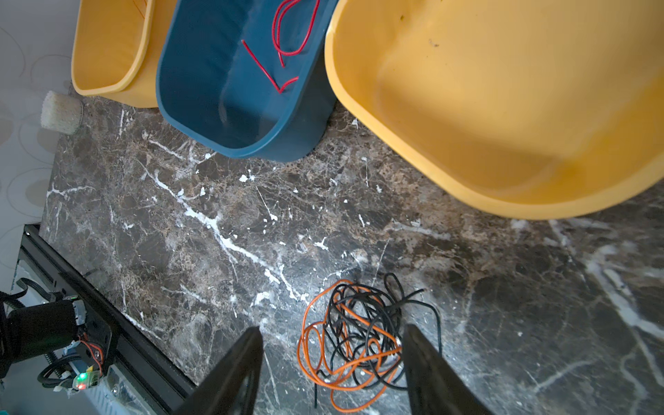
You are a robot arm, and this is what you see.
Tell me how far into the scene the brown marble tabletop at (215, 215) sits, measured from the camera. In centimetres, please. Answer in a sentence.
The brown marble tabletop at (215, 215) has a depth from the camera of 25.7 centimeters.
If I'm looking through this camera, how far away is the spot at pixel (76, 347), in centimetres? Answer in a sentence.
Along the camera's viewing axis, the spot at pixel (76, 347) is 34.0 centimeters out.
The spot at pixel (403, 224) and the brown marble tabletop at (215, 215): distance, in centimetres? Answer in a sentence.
Between the spot at pixel (403, 224) and the brown marble tabletop at (215, 215), the distance is 20.0 centimeters.
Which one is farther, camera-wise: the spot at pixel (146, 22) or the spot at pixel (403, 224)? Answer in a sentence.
Depth comparison of the spot at pixel (146, 22) and the spot at pixel (403, 224): the farther is the spot at pixel (146, 22).
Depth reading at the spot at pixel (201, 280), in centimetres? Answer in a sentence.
The camera sees the spot at pixel (201, 280) at a depth of 26.0 centimeters.
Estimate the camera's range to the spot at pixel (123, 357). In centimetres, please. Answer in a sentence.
The range from the camera to the spot at pixel (123, 357) is 30.7 centimeters.
